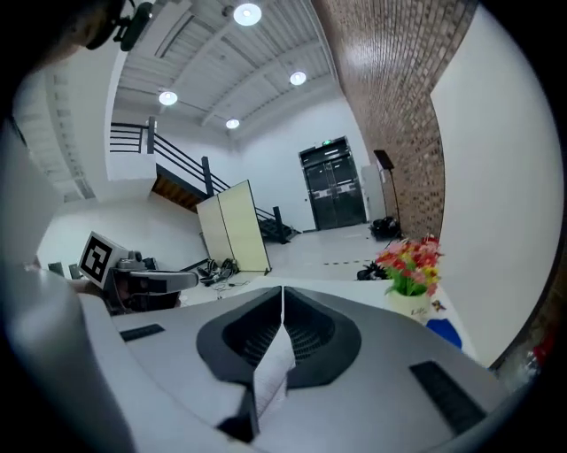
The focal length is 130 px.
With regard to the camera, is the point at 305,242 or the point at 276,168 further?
the point at 276,168

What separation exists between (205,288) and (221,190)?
3.434 m

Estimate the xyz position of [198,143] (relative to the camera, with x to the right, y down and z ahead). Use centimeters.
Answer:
(-342.8, -317.5, 430.8)

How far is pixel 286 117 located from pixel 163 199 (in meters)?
5.606

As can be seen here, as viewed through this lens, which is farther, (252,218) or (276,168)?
(276,168)

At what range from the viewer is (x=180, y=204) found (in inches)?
146.12

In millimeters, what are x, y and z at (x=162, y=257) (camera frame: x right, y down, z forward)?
(-3537, 983, 3030)

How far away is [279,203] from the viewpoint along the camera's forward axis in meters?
5.759

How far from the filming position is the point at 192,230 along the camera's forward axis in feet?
13.199

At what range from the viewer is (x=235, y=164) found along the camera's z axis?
5918 mm

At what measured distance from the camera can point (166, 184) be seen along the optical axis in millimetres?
2834

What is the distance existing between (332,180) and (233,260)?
431.1cm

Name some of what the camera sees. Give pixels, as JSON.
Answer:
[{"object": "printed page", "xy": [273, 366]}]

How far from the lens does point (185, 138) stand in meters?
3.843

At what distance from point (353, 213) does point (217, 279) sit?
4.753 metres

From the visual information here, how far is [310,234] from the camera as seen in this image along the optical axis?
4.996m

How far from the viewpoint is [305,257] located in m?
2.958

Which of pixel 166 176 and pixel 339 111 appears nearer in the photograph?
pixel 166 176
